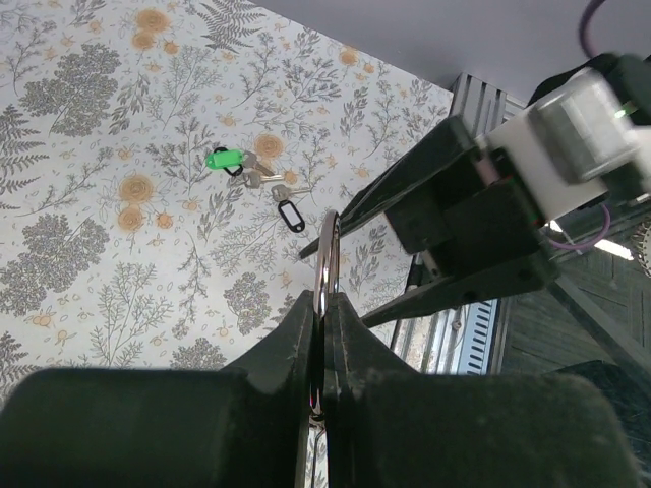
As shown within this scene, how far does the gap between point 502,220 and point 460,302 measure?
0.173ft

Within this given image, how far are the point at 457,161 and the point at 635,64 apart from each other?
10.6 centimetres

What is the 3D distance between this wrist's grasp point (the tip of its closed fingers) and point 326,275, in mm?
26

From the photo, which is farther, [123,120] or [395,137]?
[395,137]

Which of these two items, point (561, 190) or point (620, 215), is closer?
point (561, 190)

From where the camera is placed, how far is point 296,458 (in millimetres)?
63

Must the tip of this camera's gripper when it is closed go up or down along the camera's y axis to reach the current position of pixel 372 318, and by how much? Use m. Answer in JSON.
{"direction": "down", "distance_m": 0.024}

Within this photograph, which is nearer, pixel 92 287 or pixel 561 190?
pixel 561 190

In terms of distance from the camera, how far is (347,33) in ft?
2.255

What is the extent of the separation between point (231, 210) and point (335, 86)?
26.9cm

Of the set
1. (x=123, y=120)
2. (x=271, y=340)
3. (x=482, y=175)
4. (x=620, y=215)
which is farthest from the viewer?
(x=620, y=215)

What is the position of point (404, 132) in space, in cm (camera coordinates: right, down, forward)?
(12.0, -18.3, 62.0)

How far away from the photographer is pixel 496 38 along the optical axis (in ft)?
2.058

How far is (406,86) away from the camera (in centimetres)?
65.4

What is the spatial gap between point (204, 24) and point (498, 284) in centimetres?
59.9

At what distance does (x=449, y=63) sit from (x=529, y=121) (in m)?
0.567

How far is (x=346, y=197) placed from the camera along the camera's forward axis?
0.556 metres

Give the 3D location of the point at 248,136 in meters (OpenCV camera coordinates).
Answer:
(-0.111, -0.157, 0.552)

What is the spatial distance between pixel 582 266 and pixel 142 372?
6.449 feet

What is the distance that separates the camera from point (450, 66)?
69.4cm

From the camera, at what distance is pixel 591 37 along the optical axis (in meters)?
0.589

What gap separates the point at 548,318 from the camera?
122.6cm

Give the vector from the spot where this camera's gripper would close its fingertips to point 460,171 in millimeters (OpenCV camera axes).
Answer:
(80, -64, 80)

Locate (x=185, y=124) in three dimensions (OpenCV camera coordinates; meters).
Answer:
(-0.193, -0.169, 0.535)

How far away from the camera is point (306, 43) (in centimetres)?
63.5

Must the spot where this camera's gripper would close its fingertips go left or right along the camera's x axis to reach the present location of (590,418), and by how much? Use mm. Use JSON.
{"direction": "right", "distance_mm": 25}

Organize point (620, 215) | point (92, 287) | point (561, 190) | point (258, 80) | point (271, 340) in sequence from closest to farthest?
1. point (271, 340)
2. point (561, 190)
3. point (92, 287)
4. point (258, 80)
5. point (620, 215)
